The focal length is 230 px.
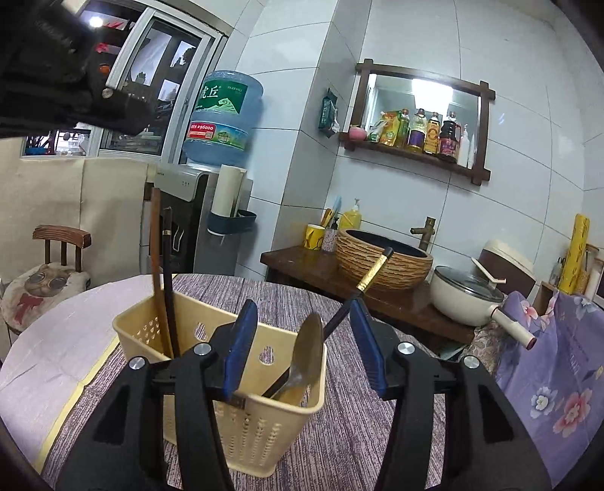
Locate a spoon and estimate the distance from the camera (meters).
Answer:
(304,355), 0.139 meters

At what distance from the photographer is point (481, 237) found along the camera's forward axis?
2.789 feet

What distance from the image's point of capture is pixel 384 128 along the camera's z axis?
0.941m

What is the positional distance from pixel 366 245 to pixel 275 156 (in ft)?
1.592

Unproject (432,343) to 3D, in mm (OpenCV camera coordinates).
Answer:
(414, 315, 608)

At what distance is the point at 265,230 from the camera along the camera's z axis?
91.1cm

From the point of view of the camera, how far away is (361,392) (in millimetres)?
289

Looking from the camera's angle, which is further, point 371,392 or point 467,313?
point 467,313

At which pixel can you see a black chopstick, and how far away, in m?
[361, 290], 0.165 m

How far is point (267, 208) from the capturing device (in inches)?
35.37

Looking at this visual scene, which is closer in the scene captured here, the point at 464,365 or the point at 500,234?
the point at 464,365

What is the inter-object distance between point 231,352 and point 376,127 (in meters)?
1.124

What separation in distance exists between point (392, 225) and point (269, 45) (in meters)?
1.084

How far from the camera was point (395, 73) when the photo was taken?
0.904 meters

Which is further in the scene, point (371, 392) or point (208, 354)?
point (371, 392)

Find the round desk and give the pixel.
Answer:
(60,340)

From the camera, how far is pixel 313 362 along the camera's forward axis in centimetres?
13.4

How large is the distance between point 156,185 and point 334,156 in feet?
2.803

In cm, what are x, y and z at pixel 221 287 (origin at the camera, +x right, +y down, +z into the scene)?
(-18.4, 9.9, 50.2)

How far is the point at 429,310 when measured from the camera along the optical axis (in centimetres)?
64.5

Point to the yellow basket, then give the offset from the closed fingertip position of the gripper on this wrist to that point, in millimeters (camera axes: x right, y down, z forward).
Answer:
[242,419], offset (-38, 70, -21)
